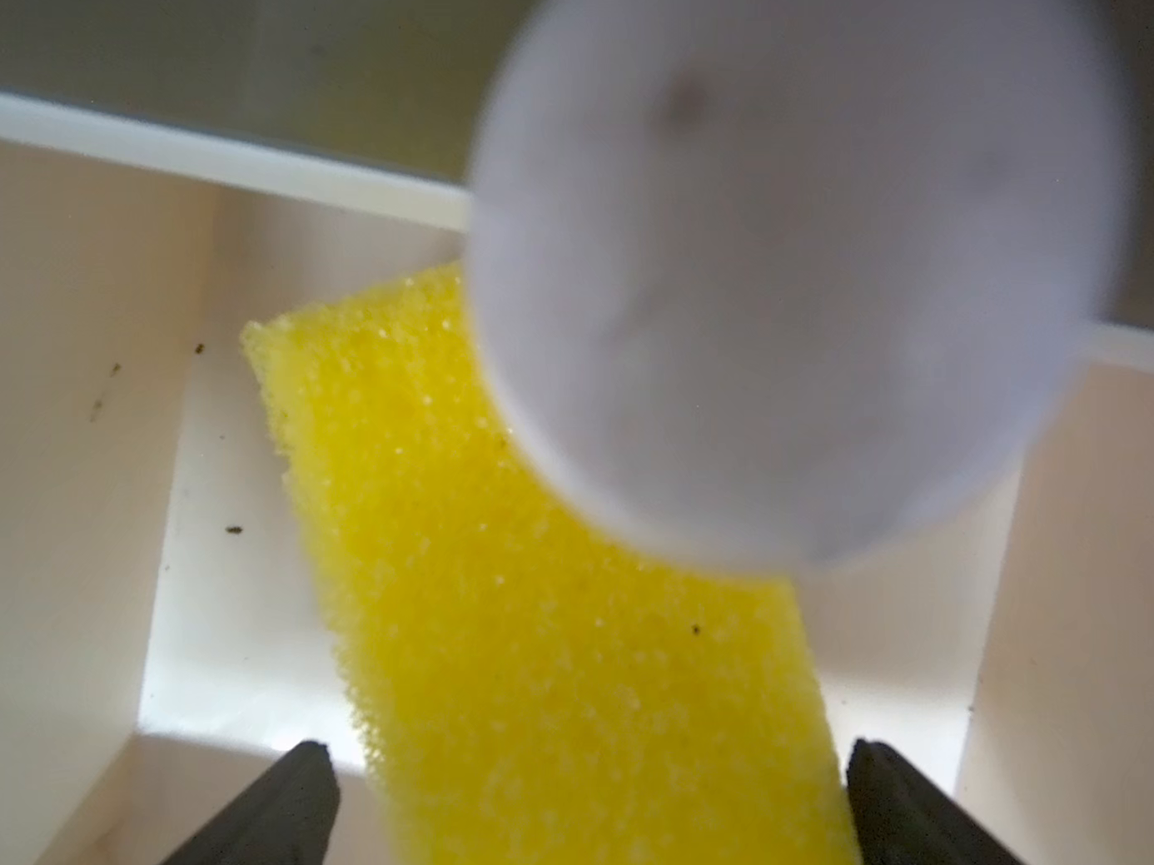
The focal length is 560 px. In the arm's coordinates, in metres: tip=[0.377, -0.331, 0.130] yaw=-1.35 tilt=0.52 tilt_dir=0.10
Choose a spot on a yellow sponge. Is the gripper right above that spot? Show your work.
Yellow sponge: at (586, 694)
Spot straight below the gripper: (598, 772)
Offset right in the picture ~ -0.002 m
Offset up in the picture ~ 0.017 m
Picture right, in the arm's axes = (cos(yaw), sin(yaw)) = (cos(-1.35), sin(-1.35)) = (0.219, -0.976)
Picture up, in the arm's axes = (-sin(yaw), cos(yaw)) = (0.976, 0.219)
Move = offset right * picture right + offset up * picture up = -0.002 * (0.219, -0.976) + 0.017 * (0.976, 0.219) = (0.016, 0.006) m
New position = tip + move = (0.377, -0.331) + (0.016, 0.006) = (0.393, -0.325) m
Length of the move = sqrt(0.016**2 + 0.006**2) = 0.017 m
Lined up (within 0.02 m)? 0.017 < 0.02, so yes
